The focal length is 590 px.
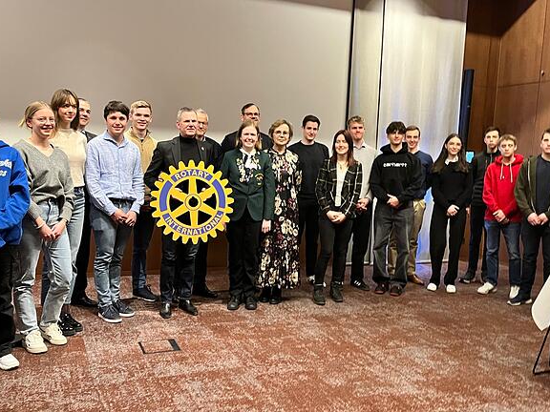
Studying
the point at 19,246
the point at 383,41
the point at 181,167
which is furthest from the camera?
the point at 383,41

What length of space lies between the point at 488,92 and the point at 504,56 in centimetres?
52

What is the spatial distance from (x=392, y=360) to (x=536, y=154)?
470 centimetres

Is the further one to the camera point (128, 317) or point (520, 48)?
point (520, 48)

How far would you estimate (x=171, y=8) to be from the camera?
5.96 metres

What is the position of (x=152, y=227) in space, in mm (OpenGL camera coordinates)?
(-998, -175, -4835)

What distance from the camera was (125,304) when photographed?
4.62 meters

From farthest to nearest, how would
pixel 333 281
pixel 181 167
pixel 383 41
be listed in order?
1. pixel 383 41
2. pixel 333 281
3. pixel 181 167

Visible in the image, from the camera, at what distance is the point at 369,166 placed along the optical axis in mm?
5542

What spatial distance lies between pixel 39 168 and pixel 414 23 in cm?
479

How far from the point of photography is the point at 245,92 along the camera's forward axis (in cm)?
639

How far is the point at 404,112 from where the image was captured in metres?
6.74

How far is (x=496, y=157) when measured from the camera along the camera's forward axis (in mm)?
5824

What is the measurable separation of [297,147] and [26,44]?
2632 mm

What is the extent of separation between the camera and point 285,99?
6.64 meters

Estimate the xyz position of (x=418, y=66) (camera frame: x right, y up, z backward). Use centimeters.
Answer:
(165, 160, -676)

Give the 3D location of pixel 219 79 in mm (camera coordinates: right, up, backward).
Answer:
(-588, 1332, -6244)

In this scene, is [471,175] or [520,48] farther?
[520,48]

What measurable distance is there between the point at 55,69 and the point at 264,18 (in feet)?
7.40

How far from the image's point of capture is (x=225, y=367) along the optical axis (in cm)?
344

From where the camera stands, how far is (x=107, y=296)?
426 centimetres

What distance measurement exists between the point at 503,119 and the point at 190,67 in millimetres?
4341

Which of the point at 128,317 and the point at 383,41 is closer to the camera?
the point at 128,317
